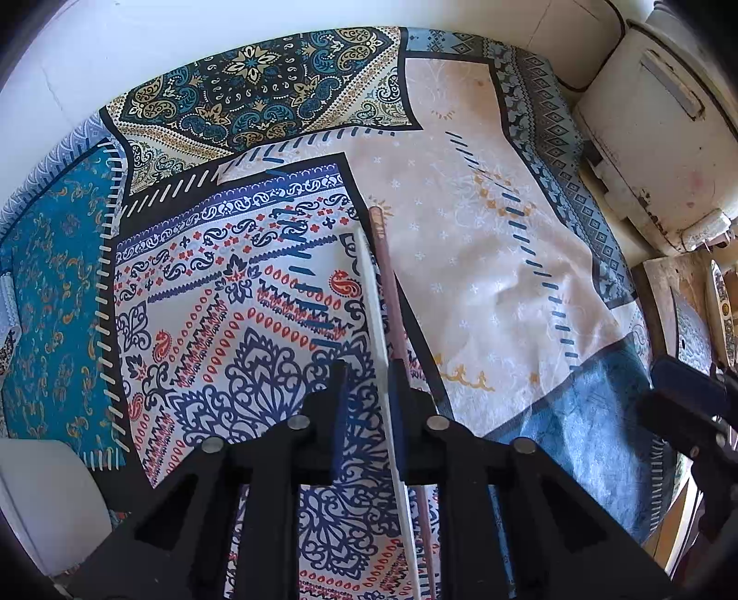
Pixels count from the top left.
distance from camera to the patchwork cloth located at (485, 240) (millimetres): 169
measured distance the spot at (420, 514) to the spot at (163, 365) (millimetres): 155
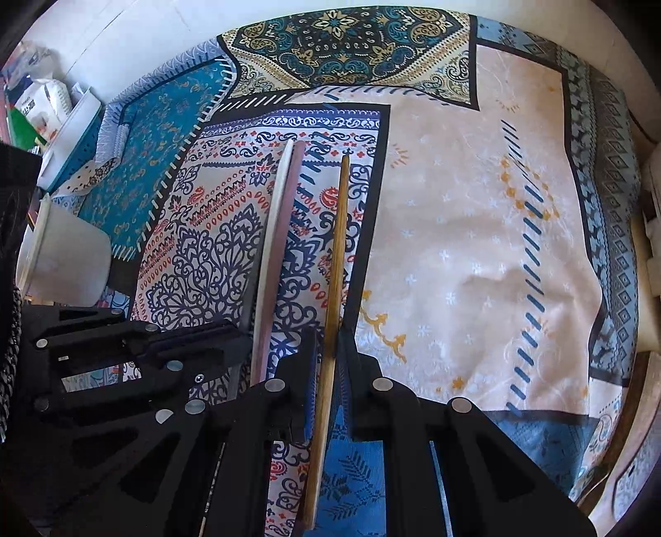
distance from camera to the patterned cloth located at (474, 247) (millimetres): 123
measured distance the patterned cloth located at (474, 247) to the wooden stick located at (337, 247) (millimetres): 77
